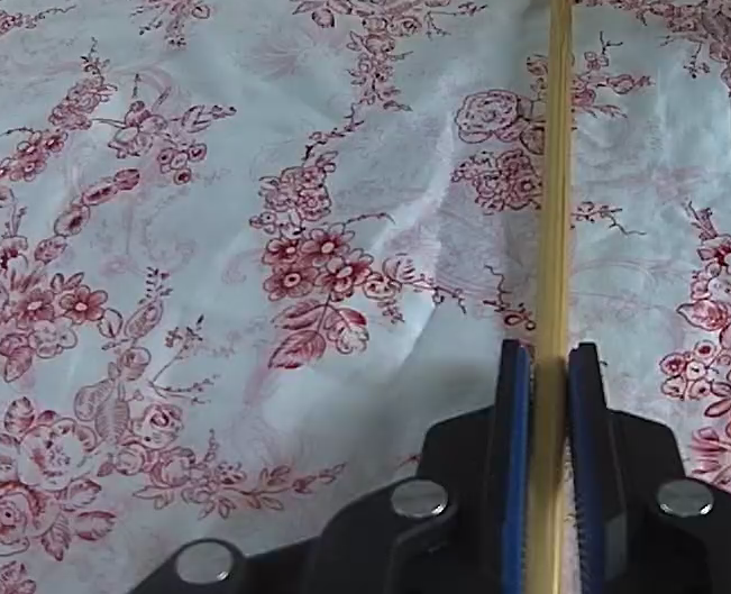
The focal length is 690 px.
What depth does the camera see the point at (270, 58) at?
7.3 inches
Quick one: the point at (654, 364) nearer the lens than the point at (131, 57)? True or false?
true
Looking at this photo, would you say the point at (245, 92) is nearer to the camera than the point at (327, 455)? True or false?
false
